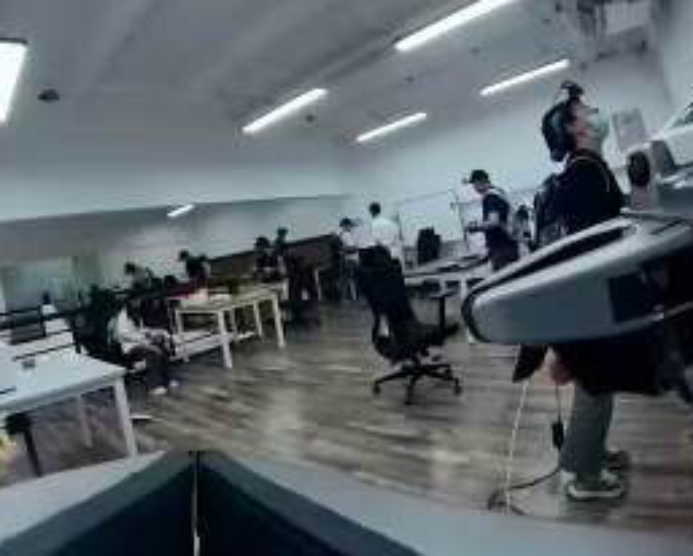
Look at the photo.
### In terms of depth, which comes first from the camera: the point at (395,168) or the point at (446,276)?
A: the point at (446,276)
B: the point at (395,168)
A

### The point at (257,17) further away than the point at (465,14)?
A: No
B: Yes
B

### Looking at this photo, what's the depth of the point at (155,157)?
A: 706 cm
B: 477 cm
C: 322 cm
B

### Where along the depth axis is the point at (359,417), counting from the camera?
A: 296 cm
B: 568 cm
A

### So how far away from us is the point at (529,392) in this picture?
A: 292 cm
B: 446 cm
A

